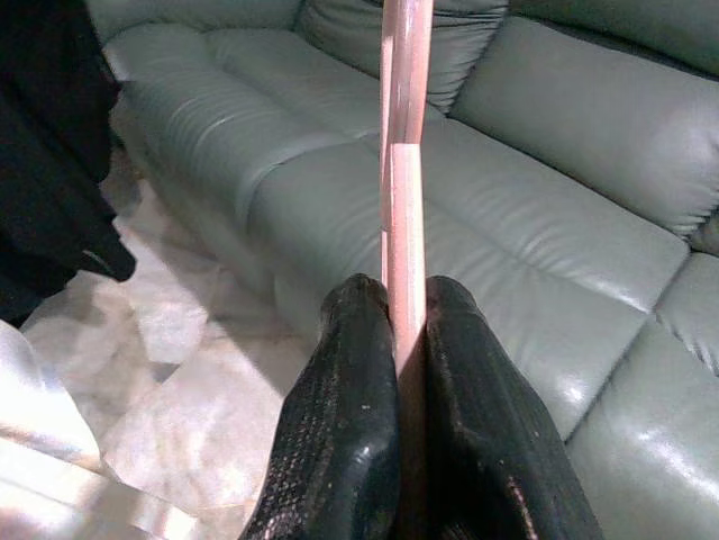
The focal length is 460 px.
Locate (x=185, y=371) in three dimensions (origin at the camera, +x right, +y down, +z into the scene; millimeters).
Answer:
(-340, 205, 883)

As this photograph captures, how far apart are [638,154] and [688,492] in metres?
0.585

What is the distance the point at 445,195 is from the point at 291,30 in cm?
67.8

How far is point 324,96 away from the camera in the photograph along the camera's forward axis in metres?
0.877

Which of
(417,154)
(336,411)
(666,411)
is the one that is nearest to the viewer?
(336,411)

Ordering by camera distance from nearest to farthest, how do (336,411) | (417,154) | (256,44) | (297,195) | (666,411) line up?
(336,411) < (417,154) < (666,411) < (297,195) < (256,44)

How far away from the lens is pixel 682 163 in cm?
79.9

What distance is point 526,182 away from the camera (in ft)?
2.621

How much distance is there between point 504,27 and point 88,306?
104.0 centimetres

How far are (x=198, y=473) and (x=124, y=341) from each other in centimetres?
31.7

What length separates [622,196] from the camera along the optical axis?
82.6cm

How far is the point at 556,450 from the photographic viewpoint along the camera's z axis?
0.194 ft

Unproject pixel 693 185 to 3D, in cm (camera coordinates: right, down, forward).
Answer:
(58.4, -14.2, 79.8)

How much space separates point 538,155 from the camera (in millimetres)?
869

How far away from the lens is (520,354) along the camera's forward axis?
516 mm

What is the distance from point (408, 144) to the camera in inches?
3.52

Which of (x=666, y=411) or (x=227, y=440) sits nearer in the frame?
(x=666, y=411)

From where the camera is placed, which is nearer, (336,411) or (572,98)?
(336,411)

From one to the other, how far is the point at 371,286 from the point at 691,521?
1.737 feet

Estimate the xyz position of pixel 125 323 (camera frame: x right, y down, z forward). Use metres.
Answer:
(-0.488, 0.119, 0.942)

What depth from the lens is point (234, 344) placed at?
93.4 centimetres

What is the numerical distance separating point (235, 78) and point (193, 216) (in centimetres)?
27.8

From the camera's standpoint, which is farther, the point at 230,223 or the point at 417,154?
the point at 230,223
